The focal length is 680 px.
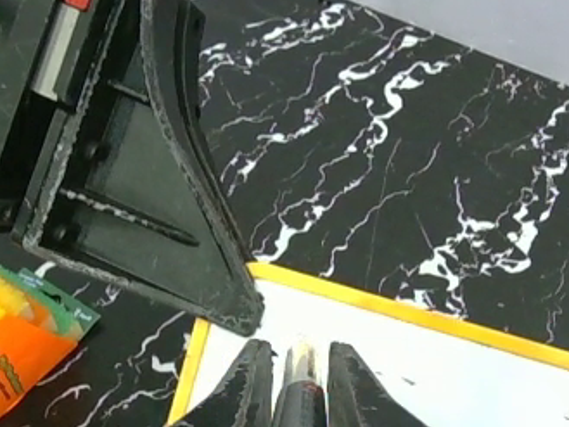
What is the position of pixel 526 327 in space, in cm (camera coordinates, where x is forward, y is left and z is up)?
(40.0, -14.7, -6.9)

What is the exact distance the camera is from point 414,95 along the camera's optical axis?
55.6 cm

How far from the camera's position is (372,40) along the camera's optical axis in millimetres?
611

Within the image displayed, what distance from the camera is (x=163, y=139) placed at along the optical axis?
23.0 cm

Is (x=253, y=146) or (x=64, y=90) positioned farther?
(x=253, y=146)

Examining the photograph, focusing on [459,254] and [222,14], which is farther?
[222,14]

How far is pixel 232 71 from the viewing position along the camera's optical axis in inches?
22.75

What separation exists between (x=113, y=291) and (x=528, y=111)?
0.350 meters

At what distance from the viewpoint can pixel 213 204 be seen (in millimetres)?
231

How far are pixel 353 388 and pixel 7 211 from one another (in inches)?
6.10

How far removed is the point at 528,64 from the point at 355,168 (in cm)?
20.2

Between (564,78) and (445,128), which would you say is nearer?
(445,128)

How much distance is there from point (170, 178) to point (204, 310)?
1.81 inches

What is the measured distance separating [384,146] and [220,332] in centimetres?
30.7

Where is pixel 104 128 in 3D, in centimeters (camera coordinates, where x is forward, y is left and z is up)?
(23.3, 6.0, 2.8)

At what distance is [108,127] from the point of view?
0.233 meters

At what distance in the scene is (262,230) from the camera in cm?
45.4

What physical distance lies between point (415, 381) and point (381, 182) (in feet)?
0.934

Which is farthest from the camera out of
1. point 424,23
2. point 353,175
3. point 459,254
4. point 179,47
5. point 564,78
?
point 424,23

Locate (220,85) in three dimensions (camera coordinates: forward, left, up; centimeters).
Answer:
(56.5, 5.1, 10.3)

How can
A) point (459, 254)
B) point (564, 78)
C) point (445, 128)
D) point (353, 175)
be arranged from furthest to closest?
point (564, 78)
point (445, 128)
point (353, 175)
point (459, 254)

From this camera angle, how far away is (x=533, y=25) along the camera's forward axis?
55.9cm

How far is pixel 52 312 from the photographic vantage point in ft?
1.220
